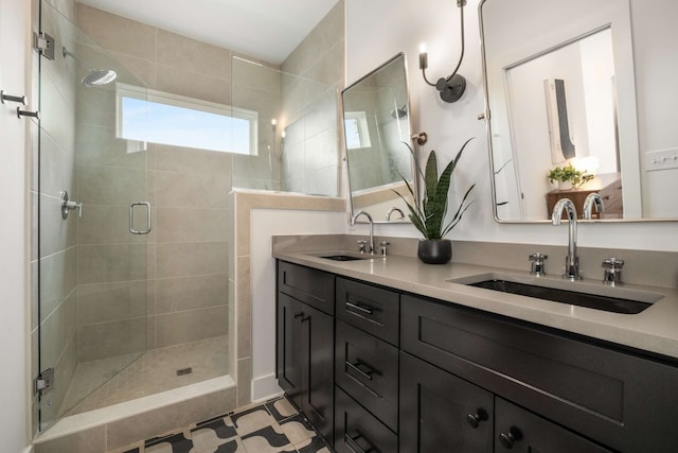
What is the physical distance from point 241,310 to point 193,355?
1024 mm

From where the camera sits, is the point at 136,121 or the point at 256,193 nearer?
the point at 256,193

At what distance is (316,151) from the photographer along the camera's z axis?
2.38 m

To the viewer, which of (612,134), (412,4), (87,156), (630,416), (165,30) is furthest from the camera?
(165,30)

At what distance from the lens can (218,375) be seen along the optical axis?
200 centimetres

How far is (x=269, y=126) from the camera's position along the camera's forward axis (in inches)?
87.5

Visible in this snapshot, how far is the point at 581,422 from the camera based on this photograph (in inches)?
21.8

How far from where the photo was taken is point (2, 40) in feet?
3.38

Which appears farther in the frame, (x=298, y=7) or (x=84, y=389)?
(x=298, y=7)

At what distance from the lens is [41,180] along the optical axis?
1.38 meters

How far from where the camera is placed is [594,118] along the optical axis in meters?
0.96

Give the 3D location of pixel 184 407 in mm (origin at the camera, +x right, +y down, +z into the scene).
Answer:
(-829, 974, 1568)

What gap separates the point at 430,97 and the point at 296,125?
3.91 ft

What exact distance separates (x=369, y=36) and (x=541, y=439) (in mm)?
2220

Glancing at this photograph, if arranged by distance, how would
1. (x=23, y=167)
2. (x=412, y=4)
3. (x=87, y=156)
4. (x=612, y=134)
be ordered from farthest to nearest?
1. (x=87, y=156)
2. (x=412, y=4)
3. (x=23, y=167)
4. (x=612, y=134)

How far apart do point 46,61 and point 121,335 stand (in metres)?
1.79

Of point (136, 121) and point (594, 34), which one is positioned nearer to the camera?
point (594, 34)

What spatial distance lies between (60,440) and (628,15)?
2700mm

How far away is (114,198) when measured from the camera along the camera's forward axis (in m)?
2.13

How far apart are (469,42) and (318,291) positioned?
135 cm

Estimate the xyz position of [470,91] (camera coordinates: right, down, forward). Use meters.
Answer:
(0.61, -0.62, 1.35)

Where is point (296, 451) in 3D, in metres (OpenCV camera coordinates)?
(-0.20, 1.05, 1.37)

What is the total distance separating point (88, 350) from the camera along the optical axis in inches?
79.7
